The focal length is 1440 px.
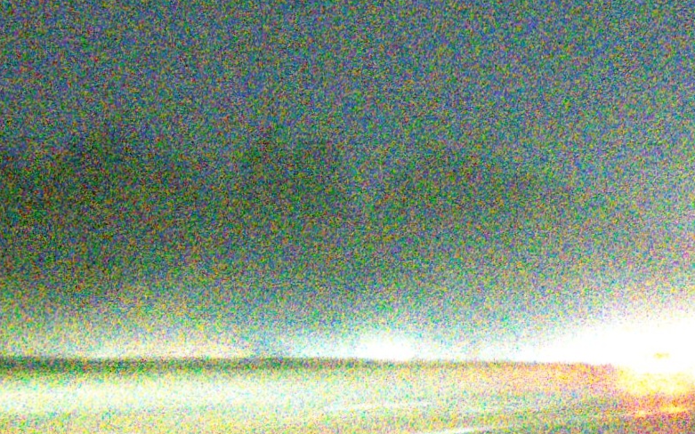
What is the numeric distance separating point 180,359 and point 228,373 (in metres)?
1.85

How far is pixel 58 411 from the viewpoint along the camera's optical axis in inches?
1368

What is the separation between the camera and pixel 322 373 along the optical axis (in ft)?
150

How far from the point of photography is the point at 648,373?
6497 cm

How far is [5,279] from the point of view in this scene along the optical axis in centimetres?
7461

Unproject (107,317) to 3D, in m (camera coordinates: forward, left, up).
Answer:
(80.56, 13.15, -5.30)

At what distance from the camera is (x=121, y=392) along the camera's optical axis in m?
37.0

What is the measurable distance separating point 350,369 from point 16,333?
3085 cm

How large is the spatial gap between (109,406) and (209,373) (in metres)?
4.55

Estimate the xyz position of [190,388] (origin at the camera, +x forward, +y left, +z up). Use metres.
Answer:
(39.56, 4.26, -4.47)

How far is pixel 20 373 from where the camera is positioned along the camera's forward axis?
111 ft

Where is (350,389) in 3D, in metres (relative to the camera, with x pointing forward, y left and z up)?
(47.18, -0.09, -5.39)

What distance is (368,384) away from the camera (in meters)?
48.6

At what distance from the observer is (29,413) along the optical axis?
3389 cm

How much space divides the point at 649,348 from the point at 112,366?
3278 centimetres

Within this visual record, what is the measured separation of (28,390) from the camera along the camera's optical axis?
34.0 meters
